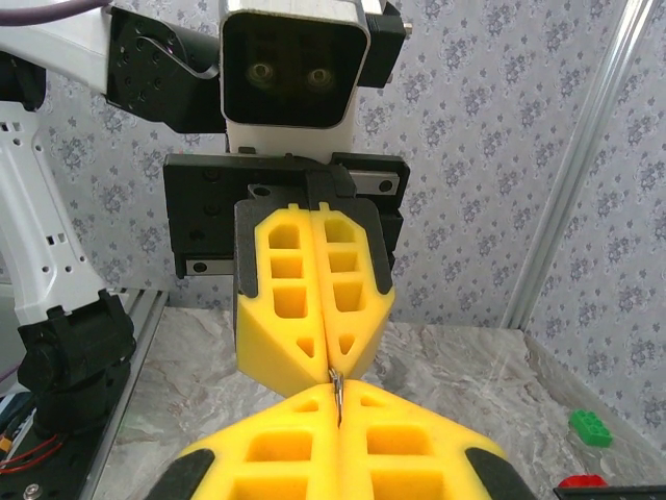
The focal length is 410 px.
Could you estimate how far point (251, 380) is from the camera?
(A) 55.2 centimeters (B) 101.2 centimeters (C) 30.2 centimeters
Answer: (A)
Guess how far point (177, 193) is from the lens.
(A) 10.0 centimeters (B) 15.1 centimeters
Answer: (B)
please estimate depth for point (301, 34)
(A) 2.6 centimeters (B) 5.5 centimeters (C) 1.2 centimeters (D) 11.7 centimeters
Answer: (D)
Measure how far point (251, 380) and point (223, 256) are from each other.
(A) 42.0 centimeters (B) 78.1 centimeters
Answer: (A)
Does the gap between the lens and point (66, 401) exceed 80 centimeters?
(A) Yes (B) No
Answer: (B)
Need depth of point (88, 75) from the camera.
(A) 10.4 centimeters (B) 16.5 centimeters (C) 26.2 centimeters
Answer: (C)
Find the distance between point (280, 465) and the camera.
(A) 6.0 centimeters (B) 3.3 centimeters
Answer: (A)
